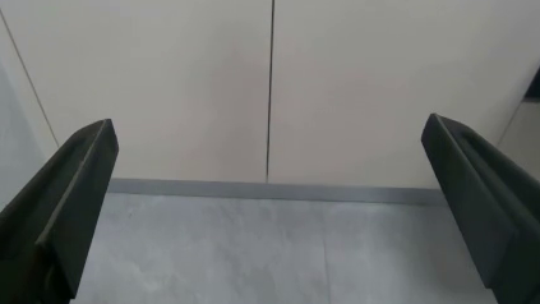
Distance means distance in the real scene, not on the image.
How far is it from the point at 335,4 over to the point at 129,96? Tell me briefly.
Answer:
Straight line: 377 mm.
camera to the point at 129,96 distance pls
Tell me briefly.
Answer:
717 mm.
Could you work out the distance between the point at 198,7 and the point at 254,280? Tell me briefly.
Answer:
approx 536 mm
